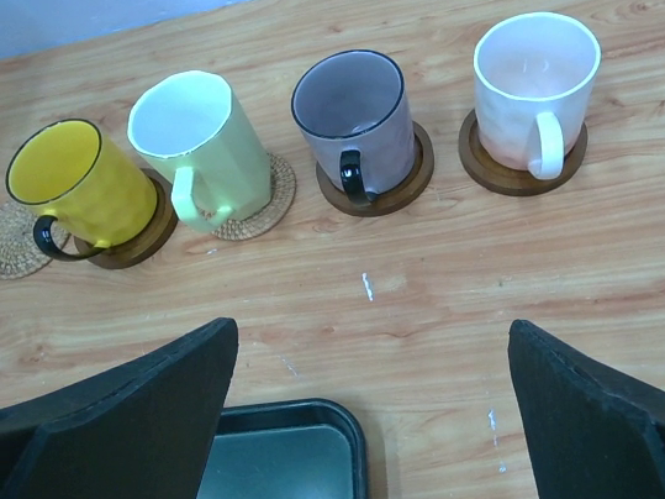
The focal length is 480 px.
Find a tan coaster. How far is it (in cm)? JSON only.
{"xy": [22, 259], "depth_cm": 47.7}
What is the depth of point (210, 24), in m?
0.588
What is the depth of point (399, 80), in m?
0.360
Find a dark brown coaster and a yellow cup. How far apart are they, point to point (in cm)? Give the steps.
Dark brown coaster: at (500, 179), depth ≈ 40.5 cm
Yellow cup: at (91, 179), depth ≈ 38.7 cm
Offset across the image ≈ 33.6 cm
Depth offset = 40.5 - 38.7 = 1.8 cm
Total distance = √(offset across the image² + depth offset²) = √(33.6² + 1.8²) = 33.6 cm
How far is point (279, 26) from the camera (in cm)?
56.1
